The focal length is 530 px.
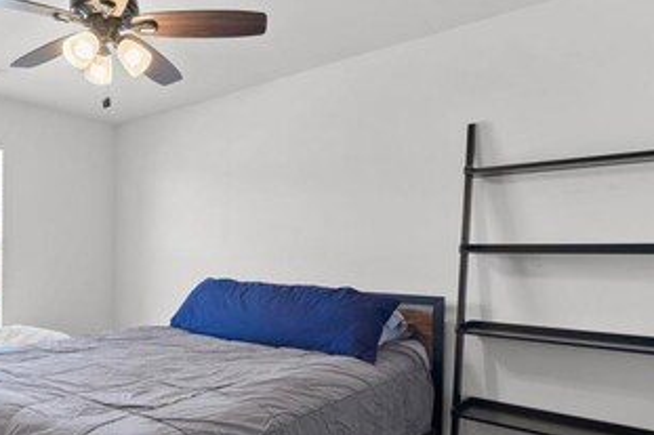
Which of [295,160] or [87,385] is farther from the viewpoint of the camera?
[295,160]

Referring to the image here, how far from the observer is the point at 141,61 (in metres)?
2.12

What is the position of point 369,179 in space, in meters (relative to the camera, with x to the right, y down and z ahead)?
(0.21, -0.21, 3.37)

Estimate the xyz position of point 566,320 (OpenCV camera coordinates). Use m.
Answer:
(1.07, 0.50, 2.78)

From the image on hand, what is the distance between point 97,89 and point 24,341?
185 centimetres

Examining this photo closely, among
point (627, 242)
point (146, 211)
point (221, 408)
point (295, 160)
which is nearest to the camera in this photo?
point (221, 408)

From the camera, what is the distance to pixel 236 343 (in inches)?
110

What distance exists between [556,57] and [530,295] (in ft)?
3.74

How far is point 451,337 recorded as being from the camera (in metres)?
3.03

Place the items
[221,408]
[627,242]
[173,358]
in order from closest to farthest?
[221,408], [173,358], [627,242]

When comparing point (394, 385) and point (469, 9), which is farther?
point (469, 9)

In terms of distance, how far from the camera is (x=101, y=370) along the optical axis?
1.94m

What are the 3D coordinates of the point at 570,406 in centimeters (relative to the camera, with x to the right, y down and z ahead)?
(108, 89, 272)

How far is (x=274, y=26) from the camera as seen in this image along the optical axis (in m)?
2.92

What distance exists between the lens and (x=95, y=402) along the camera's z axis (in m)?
1.52

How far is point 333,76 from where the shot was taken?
354 cm

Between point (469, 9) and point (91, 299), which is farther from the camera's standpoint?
point (91, 299)

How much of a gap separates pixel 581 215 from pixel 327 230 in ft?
4.41

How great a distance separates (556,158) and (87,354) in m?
2.40

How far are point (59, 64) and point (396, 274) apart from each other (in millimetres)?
2411

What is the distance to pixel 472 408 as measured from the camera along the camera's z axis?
2752mm

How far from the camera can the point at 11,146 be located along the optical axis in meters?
3.70

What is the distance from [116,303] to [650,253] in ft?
12.5
